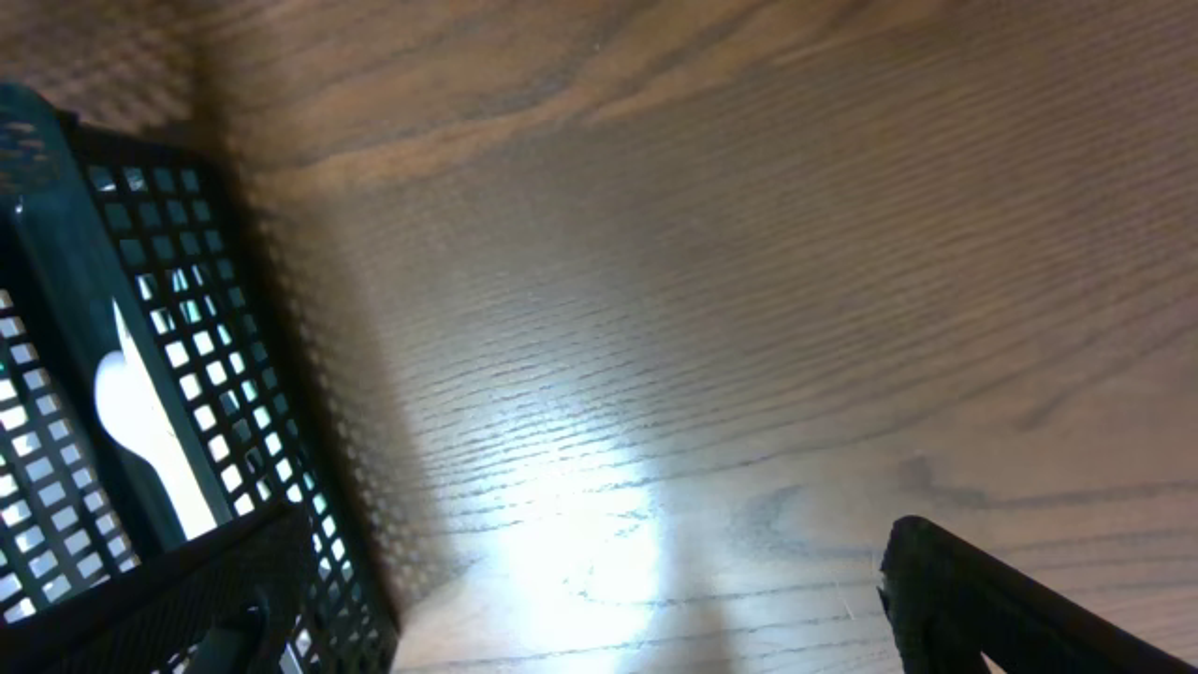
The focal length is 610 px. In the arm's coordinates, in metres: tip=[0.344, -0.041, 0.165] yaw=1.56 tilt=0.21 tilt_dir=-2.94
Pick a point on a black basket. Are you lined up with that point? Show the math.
Black basket: pixel (122, 253)
Spot straight below the gripper: (613, 324)
Gap right in the image ~ -0.153 m
Gap up in the image ~ 0.036 m
Image right, in the arm's axes = (cos(yaw), sin(yaw)) = (cos(1.56), sin(1.56)) = (0.011, 1.000)
Image up, in the arm's axes = (-sin(yaw), cos(yaw)) = (-1.000, 0.011)
Move = gap right * image right + gap up * image up = -0.153 * (0.011, 1.000) + 0.036 * (-1.000, 0.011) = (-0.038, -0.153) m
Target = tip + move = (0.344, -0.041) + (-0.038, -0.153) = (0.306, -0.194) m
Distance to move = sqrt((-0.038)**2 + (-0.153)**2) = 0.158 m
Lined up (within 0.02 m)? 0.158 >= 0.02, so no
